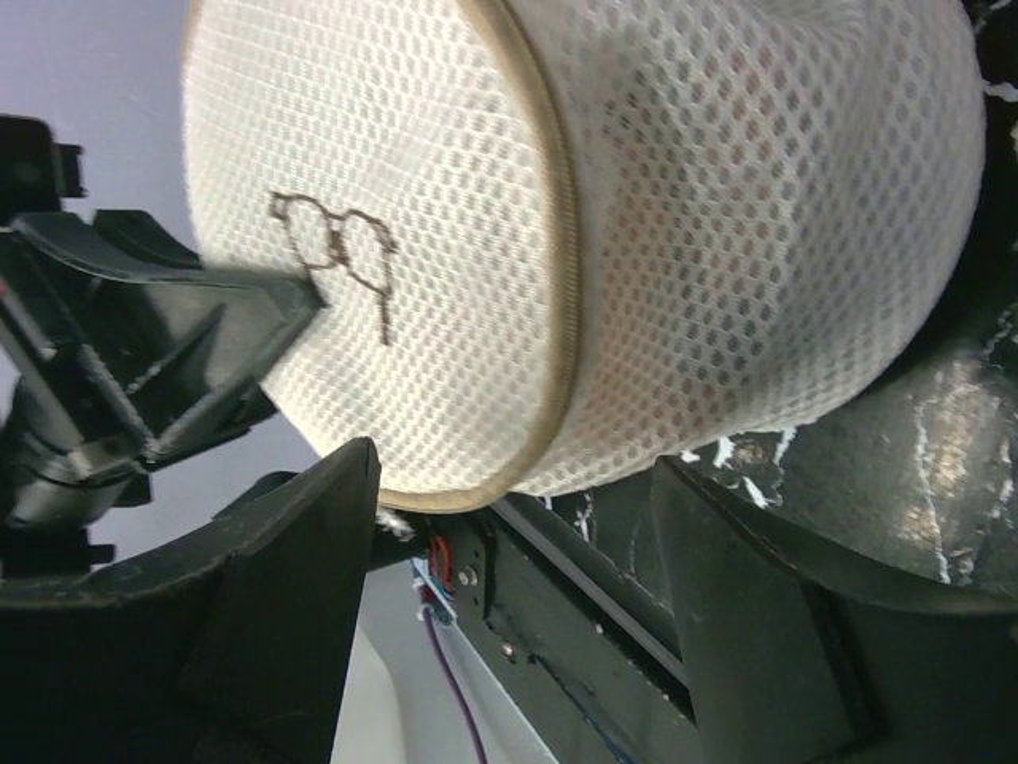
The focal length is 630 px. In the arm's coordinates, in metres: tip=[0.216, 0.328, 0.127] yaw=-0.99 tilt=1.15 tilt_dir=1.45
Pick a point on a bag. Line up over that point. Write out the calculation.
Bag: pixel (637, 223)
Spot straight below the gripper: (515, 468)
Gap right in the image ≈ 0.018 m
Gap up in the image ≈ 0.056 m
Image right, in the arm's axes = (cos(yaw), sin(yaw)) = (cos(-0.99), sin(-0.99)) = (0.549, -0.836)
Image up, in the arm's axes = (-sin(yaw), cos(yaw)) = (0.836, 0.549)
Move = gap right * image right + gap up * image up = 0.018 * (0.549, -0.836) + 0.056 * (0.836, 0.549) = (0.057, 0.016) m
Target = tip + move = (0.216, 0.328) + (0.057, 0.016) = (0.273, 0.344) m
Length of the move = sqrt(0.057^2 + 0.016^2) = 0.059 m
Already lined up (within 0.02 m)? 0.059 >= 0.02, so no
